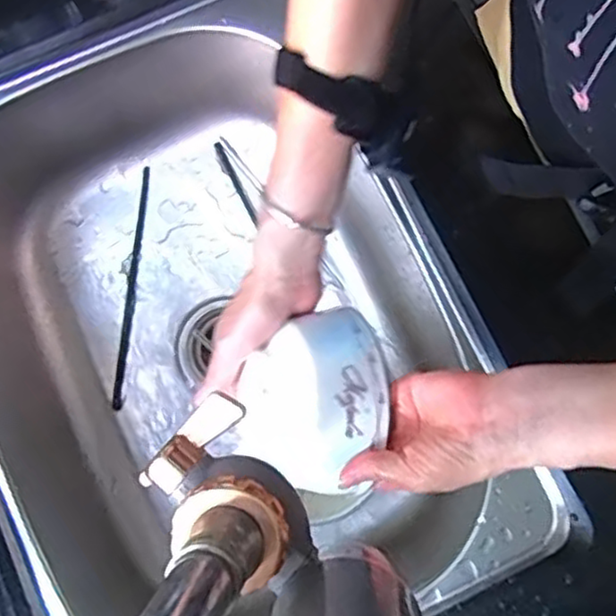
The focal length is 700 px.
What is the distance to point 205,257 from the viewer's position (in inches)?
30.76

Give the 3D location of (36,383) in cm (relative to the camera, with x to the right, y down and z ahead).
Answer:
(-28.4, 7.7, 74.0)

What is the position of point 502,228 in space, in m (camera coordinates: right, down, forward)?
(0.166, -0.069, 0.591)

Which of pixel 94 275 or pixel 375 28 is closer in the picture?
pixel 375 28

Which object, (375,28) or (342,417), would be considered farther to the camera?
(342,417)

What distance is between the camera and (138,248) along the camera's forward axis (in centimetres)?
77.6

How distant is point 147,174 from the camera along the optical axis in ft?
2.574

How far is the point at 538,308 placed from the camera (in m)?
0.563

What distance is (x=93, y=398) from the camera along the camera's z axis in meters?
0.757

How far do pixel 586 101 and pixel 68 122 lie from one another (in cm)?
56.9

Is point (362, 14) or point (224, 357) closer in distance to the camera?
point (362, 14)

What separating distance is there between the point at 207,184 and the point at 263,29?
0.224 meters

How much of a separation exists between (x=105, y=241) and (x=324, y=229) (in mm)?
403

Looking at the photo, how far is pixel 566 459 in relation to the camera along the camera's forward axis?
0.388m

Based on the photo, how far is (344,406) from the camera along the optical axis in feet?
1.449

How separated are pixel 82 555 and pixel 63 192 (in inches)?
14.78

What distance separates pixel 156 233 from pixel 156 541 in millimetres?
324

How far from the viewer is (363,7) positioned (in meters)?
0.385

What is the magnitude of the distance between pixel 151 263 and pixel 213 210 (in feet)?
0.298

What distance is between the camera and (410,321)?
699 mm

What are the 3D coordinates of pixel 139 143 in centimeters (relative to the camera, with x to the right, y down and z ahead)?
(-19.0, -18.6, 78.2)

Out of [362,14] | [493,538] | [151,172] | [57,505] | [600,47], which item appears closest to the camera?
[600,47]

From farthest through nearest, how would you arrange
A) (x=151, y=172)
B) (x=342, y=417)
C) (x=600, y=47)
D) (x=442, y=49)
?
(x=151, y=172) > (x=442, y=49) > (x=342, y=417) > (x=600, y=47)
